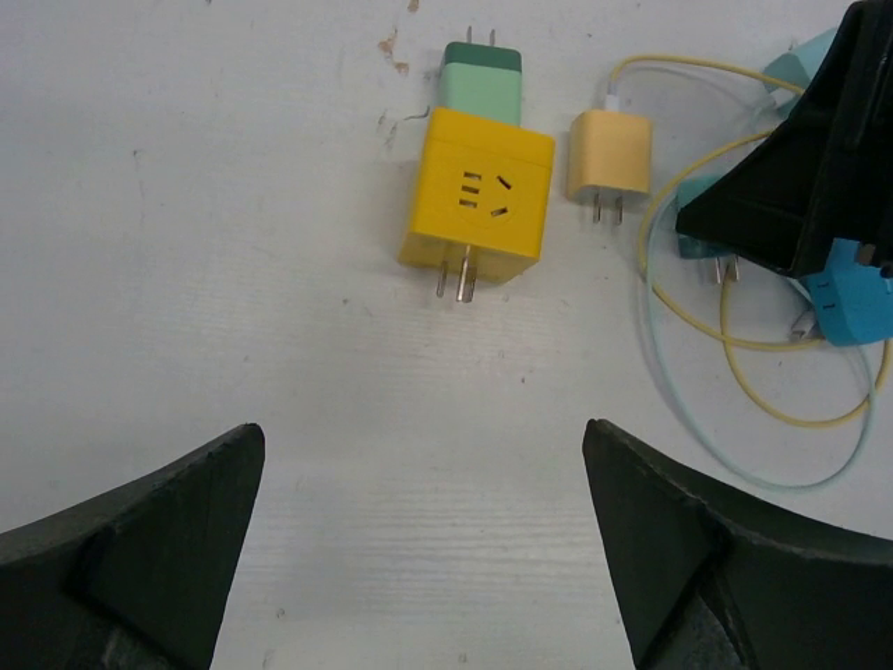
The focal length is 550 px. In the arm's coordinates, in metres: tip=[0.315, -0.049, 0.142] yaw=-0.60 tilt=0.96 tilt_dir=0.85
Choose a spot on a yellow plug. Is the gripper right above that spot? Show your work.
Yellow plug: pixel (484, 170)
Where the gripper would land: (390, 415)
Offset right in the image ≈ 0.034 m
Offset up in the image ≈ 0.106 m
Image right, in the arm's axes = (cos(yaw), sin(yaw)) = (cos(-0.60), sin(-0.60)) = (0.825, -0.565)
Image up, in the arm's axes = (-sin(yaw), cos(yaw)) = (0.565, 0.825)
Move = offset right × image right + offset up × image up = 0.034 × (0.825, -0.565) + 0.106 × (0.565, 0.825) = (0.088, 0.068) m
New position = tip + move = (0.315, -0.049) + (0.088, 0.068) = (0.403, 0.019) m
Length of the move = √(0.088² + 0.068²) = 0.111 m
Lined up (within 0.02 m)? 0.111 ≥ 0.02, so no
